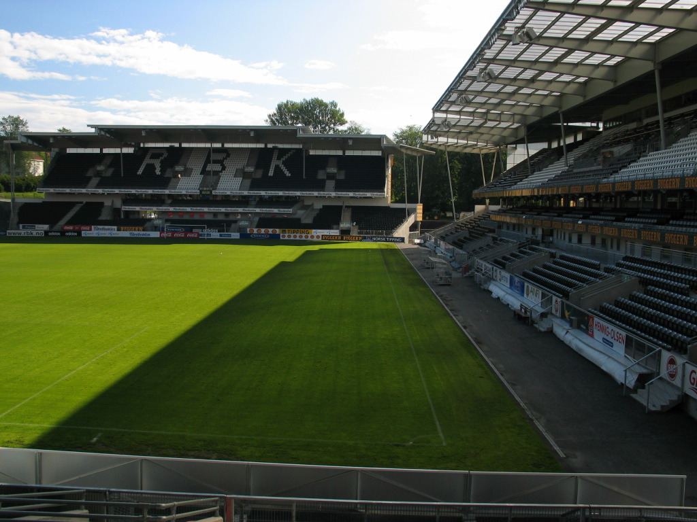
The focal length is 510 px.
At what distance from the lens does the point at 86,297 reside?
76.1ft

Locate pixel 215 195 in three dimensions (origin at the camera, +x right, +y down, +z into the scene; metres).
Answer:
(-17.23, -8.50, 65.94)

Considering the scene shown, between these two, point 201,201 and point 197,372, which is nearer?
point 197,372

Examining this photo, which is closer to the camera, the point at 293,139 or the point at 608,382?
the point at 608,382

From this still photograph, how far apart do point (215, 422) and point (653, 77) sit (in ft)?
88.0

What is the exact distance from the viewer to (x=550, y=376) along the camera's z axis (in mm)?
14133

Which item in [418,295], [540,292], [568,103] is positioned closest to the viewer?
[540,292]

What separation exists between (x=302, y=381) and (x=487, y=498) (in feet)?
23.3

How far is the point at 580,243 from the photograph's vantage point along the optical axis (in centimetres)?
2948

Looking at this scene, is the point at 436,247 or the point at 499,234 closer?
the point at 499,234

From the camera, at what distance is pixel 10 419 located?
10648mm

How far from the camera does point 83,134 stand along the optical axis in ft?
203

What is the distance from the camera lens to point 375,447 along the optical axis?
9859 mm

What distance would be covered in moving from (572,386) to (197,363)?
10.3 metres

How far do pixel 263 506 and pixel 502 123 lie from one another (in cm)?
4170

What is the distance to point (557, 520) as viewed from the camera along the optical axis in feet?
21.6

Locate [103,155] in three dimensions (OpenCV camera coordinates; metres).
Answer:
(-32.88, -14.13, 68.44)

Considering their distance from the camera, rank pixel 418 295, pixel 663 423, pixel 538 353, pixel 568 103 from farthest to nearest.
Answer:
pixel 568 103
pixel 418 295
pixel 538 353
pixel 663 423

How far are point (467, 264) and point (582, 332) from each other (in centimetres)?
1581

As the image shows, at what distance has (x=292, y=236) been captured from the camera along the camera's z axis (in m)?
58.0

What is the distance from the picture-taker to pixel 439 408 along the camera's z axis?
11875 mm

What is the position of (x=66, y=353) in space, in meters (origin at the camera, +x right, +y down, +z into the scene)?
(-8.38, 2.74, 15.12)

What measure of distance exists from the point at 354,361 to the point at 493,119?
2965 centimetres
